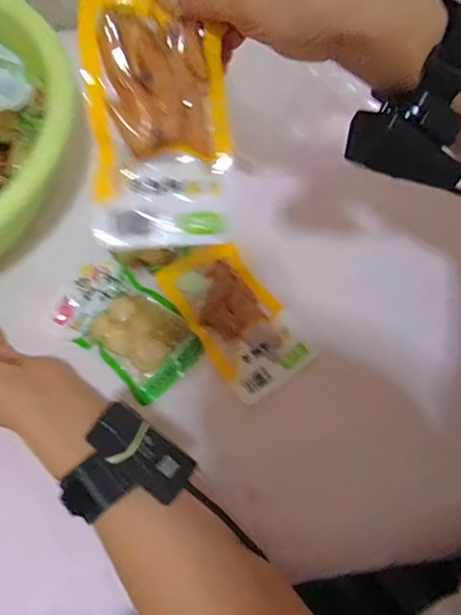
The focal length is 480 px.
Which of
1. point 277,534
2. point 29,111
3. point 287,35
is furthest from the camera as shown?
point 29,111

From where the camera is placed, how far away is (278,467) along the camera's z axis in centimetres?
38.0

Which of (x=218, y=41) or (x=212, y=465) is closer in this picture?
(x=218, y=41)

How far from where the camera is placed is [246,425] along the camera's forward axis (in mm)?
386

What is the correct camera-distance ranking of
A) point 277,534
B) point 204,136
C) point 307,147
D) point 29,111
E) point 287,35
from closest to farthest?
point 287,35, point 204,136, point 277,534, point 29,111, point 307,147

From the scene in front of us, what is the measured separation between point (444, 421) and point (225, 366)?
18.5 centimetres

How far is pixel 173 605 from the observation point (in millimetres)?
304

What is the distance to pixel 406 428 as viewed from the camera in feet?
1.307

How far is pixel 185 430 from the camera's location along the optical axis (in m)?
0.379

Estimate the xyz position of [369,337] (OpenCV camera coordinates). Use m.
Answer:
(0.121, 0.026, 0.421)

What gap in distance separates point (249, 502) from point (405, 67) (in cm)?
30.9

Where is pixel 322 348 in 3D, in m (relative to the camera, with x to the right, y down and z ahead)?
(0.080, 0.035, 0.417)

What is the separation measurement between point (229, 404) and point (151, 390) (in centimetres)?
6.5

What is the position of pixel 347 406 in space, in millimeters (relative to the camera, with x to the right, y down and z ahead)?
(97, 82, 402)

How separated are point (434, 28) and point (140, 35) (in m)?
0.154

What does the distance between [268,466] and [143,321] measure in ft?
0.507

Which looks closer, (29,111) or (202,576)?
(202,576)

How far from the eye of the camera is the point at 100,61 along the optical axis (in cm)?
25.3

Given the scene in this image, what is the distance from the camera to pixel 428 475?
385 mm

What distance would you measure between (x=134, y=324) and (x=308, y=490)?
0.192m

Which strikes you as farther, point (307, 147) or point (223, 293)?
point (307, 147)

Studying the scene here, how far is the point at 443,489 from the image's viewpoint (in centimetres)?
38.0

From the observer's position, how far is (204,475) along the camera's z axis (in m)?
0.370
